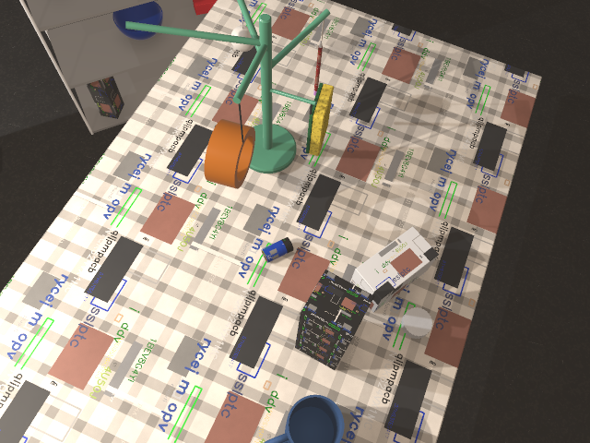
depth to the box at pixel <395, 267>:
0.83 metres
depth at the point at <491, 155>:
1.02 metres
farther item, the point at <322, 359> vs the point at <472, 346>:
the point at <472, 346>
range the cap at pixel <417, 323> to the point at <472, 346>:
0.88 metres
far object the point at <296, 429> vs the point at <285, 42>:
the point at <285, 42>
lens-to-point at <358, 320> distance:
0.66 metres
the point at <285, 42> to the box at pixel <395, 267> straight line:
0.58 metres
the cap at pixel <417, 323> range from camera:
0.85 metres
